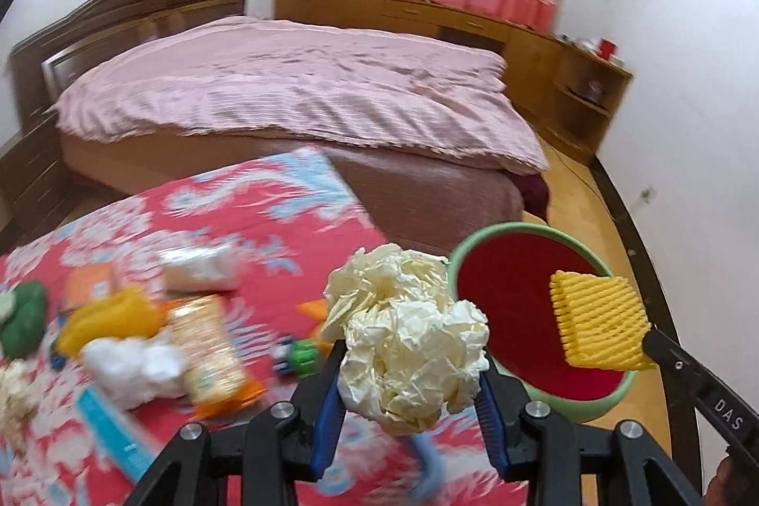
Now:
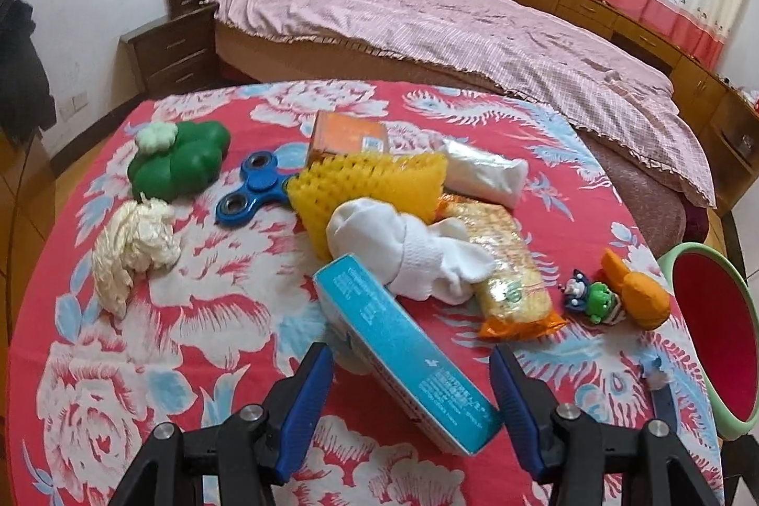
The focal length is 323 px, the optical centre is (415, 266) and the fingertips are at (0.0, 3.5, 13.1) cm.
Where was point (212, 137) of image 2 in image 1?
[36, 296]
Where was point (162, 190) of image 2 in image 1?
[17, 351]
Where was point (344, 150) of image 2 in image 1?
[82, 303]
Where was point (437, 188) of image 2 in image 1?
[142, 310]
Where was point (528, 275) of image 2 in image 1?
[217, 360]
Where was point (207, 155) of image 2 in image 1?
[34, 315]
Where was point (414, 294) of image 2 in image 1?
[141, 399]
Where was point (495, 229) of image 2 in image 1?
[199, 323]
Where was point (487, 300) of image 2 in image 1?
[190, 390]
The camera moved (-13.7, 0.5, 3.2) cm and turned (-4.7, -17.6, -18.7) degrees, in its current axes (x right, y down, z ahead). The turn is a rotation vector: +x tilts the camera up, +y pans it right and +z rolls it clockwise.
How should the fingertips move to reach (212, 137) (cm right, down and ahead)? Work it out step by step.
Same point in image 1: (36, 296)
Lens distortion: too large to triangulate
Depth ≈ 20.3 cm
Right of the camera ≈ -15.9 cm
Down from the camera ≈ -10.2 cm
From the fingertips = (right, down, depth) − fingertips = (-15.9, -10.2, 20.3) − (0.0, 3.5, 13.1) = (-15.9, -13.7, 7.2) cm
If I closed now, would that point be between the fingertips? no
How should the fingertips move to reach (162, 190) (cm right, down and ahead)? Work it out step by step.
Same point in image 1: (17, 351)
Lens distortion: too large to triangulate
Depth ≈ 17.2 cm
Right of the camera ≈ -17.9 cm
Down from the camera ≈ -5.4 cm
From the fingertips = (right, down, depth) − fingertips = (-17.9, -5.4, 17.2) − (0.0, 3.5, 13.1) = (-17.9, -8.9, 4.1) cm
If I closed now, would that point be between the fingertips? no
